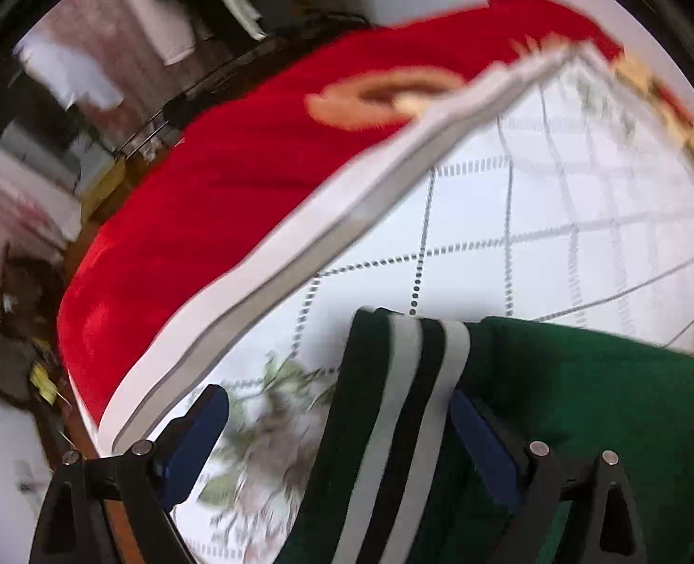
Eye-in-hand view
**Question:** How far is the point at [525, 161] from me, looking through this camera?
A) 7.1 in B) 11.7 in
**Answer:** A) 7.1 in

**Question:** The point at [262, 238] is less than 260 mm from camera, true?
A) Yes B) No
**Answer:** A) Yes

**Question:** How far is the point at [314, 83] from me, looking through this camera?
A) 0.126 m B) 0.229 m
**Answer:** B) 0.229 m

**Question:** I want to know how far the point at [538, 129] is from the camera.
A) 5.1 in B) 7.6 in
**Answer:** B) 7.6 in

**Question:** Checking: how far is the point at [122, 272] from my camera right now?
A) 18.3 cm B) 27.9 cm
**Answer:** A) 18.3 cm

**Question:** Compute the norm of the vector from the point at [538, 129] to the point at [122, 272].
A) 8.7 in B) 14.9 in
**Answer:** B) 14.9 in

